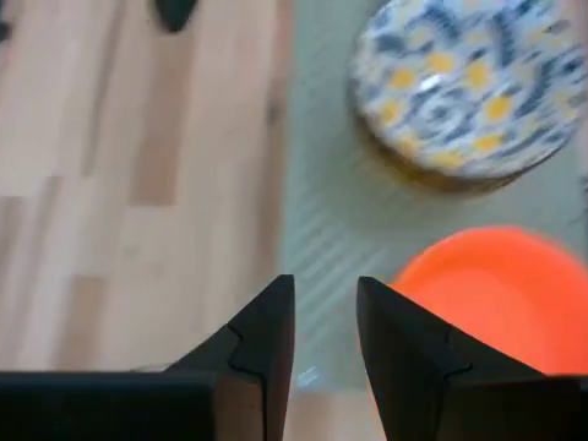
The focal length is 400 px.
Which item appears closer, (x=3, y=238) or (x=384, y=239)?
(x=384, y=239)

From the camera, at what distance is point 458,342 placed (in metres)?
0.068

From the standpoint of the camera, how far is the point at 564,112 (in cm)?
20.8

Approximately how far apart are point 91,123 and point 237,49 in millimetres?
184

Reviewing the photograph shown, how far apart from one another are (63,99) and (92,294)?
0.724 ft

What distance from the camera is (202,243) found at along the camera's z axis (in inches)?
15.54

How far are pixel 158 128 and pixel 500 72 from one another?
330mm

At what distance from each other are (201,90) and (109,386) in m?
0.449

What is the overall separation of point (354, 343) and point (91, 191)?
311 millimetres

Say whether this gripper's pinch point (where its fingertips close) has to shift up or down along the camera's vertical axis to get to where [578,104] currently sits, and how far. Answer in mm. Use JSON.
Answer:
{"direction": "up", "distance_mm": 79}

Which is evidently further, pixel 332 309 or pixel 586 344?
pixel 332 309

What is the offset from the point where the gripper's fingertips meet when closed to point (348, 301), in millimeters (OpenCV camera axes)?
(26, 33, 144)

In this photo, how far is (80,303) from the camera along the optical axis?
370 mm

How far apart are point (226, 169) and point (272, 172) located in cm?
4.9

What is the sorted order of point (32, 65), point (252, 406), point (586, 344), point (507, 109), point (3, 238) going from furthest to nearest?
point (32, 65)
point (3, 238)
point (507, 109)
point (586, 344)
point (252, 406)

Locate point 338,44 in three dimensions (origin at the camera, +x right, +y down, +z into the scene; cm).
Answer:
(3.5, -13.7, 30.8)

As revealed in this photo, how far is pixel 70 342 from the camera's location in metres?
0.360

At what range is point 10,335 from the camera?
0.358 meters

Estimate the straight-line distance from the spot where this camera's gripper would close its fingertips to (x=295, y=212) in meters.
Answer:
0.162

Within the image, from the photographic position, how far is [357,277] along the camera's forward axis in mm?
258

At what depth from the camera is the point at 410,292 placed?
0.696 feet

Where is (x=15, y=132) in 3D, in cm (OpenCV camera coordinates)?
(-29.8, -9.4, 41.5)

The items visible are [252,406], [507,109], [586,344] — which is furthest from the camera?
[507,109]

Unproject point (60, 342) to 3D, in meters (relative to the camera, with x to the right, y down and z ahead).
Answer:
(-0.216, 0.113, 0.359)

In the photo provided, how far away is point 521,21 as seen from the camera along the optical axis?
23.0cm

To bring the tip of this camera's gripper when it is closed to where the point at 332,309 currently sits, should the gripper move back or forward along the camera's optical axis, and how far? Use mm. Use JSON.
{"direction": "forward", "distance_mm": 142}

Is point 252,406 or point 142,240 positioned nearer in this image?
point 252,406
